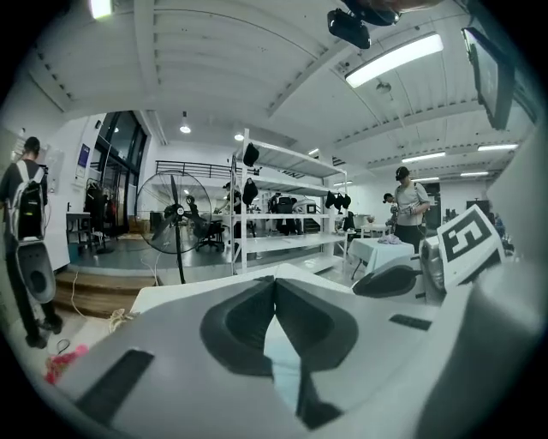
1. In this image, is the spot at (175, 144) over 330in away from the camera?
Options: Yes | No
No
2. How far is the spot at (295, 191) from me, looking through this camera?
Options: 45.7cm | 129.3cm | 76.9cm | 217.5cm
217.5cm
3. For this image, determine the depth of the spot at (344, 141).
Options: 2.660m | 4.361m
2.660m
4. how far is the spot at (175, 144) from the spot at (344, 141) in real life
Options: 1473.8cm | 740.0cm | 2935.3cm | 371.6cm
740.0cm
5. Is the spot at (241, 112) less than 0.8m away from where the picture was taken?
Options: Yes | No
No
